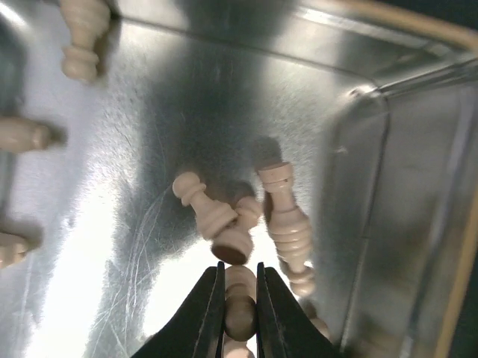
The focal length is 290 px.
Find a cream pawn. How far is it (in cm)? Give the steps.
Pixel: (289, 227)
Endpoints: (269, 166), (310, 293)
Apparent size = sqrt((310 - 269)**2 + (293 - 166)**2) = 133 px
Real size ~ 6.0 cm
Depth = focal length * real size / apparent size = 290 * 6.0 / 133 = 13.1 cm
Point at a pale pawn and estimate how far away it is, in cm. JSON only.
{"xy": [240, 315], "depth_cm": 8.1}
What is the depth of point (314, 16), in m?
0.086
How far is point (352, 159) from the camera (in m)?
0.136
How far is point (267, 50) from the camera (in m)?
0.123
